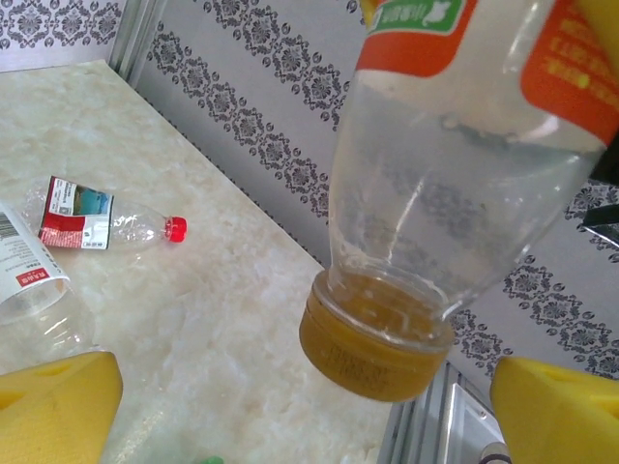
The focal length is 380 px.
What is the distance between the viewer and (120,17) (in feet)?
1.94

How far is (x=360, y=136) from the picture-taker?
0.296 feet

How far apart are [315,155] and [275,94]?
11.2 cm

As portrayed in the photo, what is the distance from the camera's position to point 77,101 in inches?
21.48

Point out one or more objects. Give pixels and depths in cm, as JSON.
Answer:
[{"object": "red-capped bottle", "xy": [97, 220], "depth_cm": 40.7}, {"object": "counter", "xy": [193, 319], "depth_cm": 44.8}, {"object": "orange-labelled bottle", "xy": [426, 193], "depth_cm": 8.3}, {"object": "barcode bottle", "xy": [24, 266], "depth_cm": 31.3}]

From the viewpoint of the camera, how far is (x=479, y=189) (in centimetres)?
7.9

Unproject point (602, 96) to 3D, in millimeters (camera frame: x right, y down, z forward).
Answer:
(55, -26, 69)

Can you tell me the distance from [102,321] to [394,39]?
40.2 centimetres

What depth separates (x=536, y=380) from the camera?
78 mm

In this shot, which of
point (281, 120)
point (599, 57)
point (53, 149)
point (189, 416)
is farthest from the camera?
point (281, 120)

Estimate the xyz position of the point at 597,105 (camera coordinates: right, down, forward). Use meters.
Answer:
(0.055, -0.024, 0.070)

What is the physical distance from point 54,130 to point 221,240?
0.26m

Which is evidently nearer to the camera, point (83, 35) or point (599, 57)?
point (599, 57)

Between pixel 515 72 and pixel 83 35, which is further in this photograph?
pixel 83 35

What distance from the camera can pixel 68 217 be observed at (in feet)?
1.30

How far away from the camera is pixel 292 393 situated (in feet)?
1.52

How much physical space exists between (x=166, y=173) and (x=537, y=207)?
1.813 ft

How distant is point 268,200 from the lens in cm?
67.8
